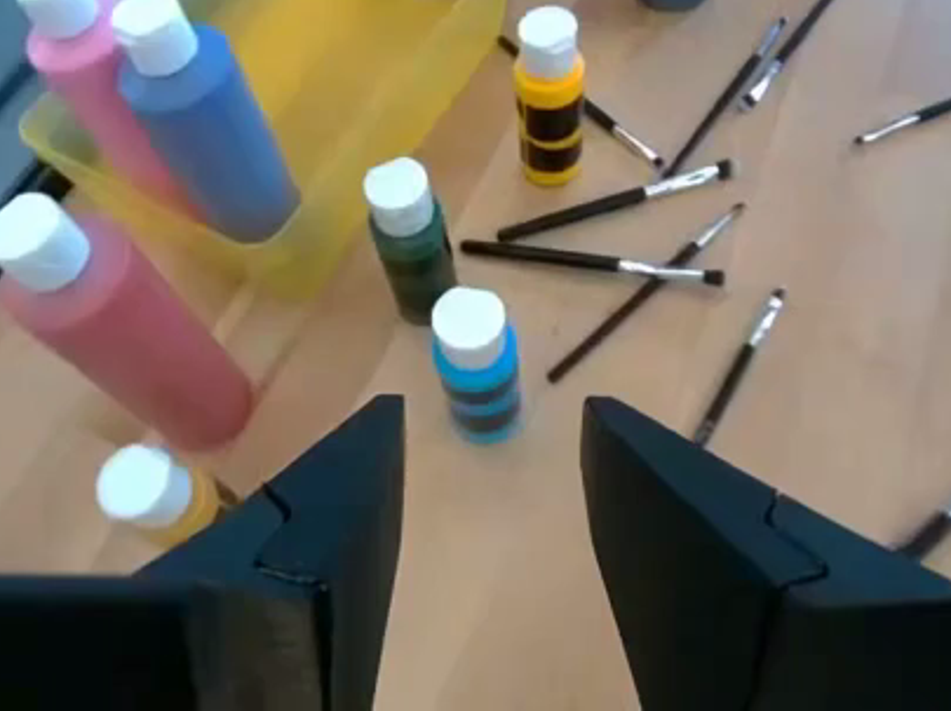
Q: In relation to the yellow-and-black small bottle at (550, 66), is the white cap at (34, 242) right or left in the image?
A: left
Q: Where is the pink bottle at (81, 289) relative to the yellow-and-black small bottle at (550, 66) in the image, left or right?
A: left
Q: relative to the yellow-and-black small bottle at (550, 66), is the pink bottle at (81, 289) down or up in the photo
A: down
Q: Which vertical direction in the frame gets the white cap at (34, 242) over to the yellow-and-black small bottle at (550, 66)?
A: up
